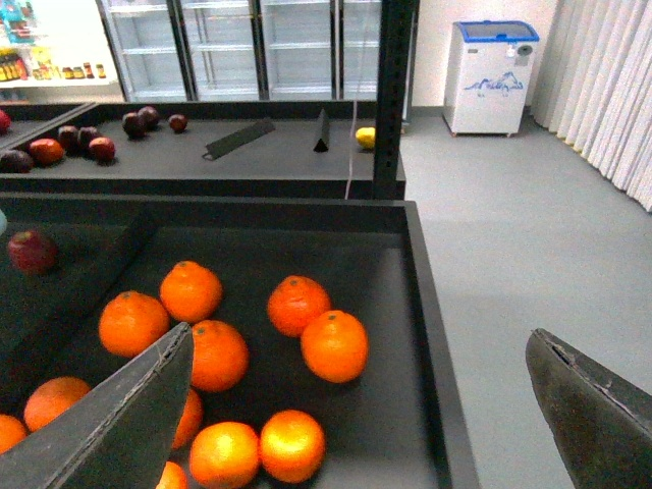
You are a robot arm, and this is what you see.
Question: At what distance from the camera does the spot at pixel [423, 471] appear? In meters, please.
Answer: Roughly 0.464 m

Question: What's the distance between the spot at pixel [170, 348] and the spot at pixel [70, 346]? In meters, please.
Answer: Roughly 0.694 m

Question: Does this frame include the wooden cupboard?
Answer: No

